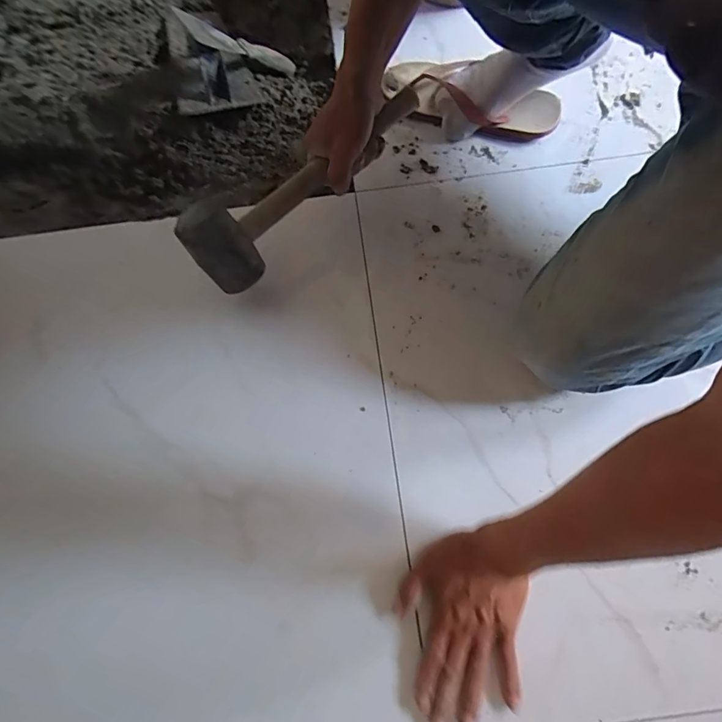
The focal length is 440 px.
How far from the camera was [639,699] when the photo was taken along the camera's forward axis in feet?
1.283

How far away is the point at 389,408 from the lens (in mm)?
484

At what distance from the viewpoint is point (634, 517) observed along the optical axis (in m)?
0.273

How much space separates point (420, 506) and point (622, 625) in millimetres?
209

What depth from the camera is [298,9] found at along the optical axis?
2.395 feet

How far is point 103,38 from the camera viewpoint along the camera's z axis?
75.1cm

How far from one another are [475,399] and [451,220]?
0.238m

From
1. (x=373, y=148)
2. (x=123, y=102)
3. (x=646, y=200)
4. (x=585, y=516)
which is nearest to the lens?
(x=585, y=516)

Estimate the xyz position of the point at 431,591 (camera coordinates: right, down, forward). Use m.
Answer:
(0.064, 0.210, 0.403)

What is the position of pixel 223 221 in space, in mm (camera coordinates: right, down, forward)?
(-140, -142, 451)

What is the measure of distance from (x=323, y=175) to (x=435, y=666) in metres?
0.494

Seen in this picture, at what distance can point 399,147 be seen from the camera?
61.6cm

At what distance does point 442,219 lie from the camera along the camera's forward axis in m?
0.570

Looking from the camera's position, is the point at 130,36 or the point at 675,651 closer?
the point at 675,651

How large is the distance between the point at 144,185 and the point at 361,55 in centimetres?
37.9

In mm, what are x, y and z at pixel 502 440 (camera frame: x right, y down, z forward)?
(150, 84, 470)

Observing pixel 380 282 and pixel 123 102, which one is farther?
pixel 123 102

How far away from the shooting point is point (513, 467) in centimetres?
46.1

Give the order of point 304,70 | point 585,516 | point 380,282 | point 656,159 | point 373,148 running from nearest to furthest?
point 585,516 < point 656,159 < point 373,148 < point 380,282 < point 304,70

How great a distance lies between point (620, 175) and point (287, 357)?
499 mm

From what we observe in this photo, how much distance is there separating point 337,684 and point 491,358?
35.8 cm

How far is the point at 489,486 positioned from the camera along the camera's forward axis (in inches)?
17.89

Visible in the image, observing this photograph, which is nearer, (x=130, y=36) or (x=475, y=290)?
(x=475, y=290)
